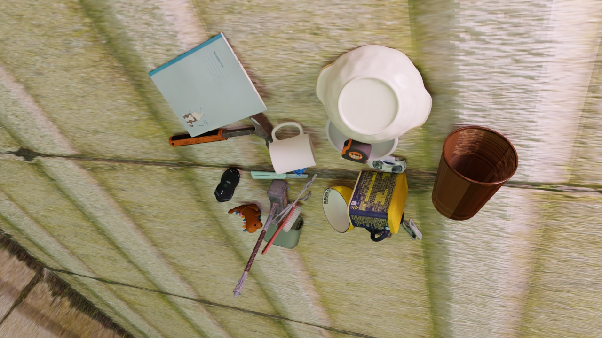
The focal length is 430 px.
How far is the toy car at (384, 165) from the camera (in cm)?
95.8
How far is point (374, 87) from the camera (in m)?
0.751
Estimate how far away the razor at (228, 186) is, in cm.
119.2
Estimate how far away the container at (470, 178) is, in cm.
85.3
